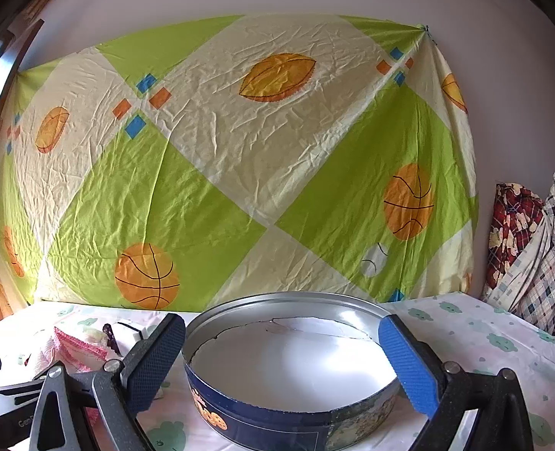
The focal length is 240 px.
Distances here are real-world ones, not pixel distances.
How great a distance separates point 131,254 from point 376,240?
19.28 inches

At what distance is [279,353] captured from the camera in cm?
29.6

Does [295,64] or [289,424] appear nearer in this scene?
[289,424]

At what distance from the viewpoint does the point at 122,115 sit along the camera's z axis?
0.366 meters

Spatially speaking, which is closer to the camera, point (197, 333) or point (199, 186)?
point (197, 333)

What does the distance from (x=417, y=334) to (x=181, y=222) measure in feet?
1.483

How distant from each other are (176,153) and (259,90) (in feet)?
0.629

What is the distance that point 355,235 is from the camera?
45.2cm

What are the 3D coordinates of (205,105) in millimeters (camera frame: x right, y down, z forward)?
(-132, -225, 383)

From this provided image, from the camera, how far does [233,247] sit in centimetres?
42.1

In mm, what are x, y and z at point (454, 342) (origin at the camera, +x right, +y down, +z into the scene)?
(285, 178, 261)

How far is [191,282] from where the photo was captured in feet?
1.395

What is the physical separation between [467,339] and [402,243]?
0.808 ft

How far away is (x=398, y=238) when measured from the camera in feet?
1.475

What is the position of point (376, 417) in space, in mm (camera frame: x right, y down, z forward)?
(86, 163, 138)

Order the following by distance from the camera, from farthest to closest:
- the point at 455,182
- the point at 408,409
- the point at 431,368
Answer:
the point at 455,182
the point at 408,409
the point at 431,368

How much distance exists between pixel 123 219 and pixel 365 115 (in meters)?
0.508

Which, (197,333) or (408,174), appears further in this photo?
(408,174)

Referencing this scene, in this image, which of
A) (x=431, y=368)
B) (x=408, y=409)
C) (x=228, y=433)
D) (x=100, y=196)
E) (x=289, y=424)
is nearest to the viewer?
(x=431, y=368)

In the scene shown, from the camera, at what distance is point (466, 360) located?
21.0 cm

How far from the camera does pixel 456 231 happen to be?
0.428 meters

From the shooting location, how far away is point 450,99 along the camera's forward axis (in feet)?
1.402

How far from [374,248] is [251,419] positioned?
402mm
